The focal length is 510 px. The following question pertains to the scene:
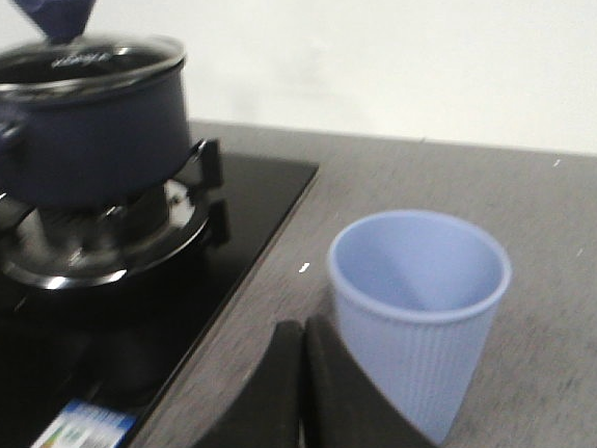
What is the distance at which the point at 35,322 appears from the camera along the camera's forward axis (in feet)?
1.21

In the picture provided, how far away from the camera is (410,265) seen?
28.5 cm

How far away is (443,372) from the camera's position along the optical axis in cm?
22.5

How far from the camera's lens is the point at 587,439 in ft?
0.90

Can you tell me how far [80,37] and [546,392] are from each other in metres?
0.41

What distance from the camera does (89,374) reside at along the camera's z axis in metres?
0.33

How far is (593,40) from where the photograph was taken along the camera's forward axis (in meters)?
0.52

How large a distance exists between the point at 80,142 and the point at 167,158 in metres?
0.07

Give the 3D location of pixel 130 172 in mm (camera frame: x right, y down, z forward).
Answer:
(-124, -38, 377)

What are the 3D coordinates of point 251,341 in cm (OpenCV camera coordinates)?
(-3.2, 8.0, 34.7)

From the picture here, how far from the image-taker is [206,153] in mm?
473

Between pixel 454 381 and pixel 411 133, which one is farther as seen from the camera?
pixel 411 133

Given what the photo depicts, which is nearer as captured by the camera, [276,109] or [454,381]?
[454,381]

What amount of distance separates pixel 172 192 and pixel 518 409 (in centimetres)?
34.8

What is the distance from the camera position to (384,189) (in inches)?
20.39

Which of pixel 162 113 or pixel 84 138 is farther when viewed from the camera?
pixel 162 113

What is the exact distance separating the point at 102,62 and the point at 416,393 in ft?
1.03
